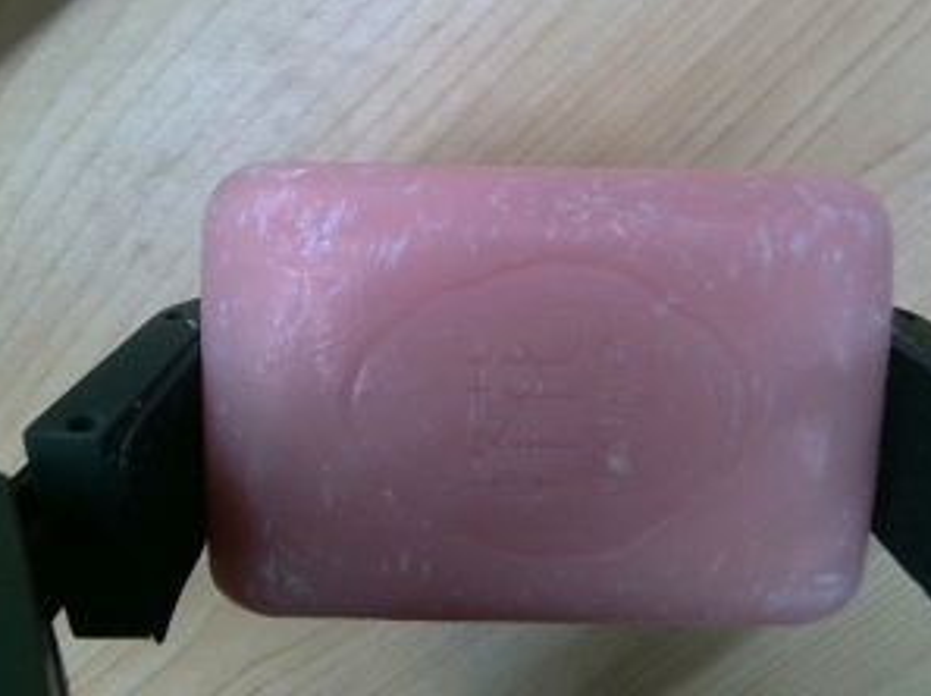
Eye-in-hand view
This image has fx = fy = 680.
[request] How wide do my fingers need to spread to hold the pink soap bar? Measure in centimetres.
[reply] 4.8
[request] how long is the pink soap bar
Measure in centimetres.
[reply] 7.2
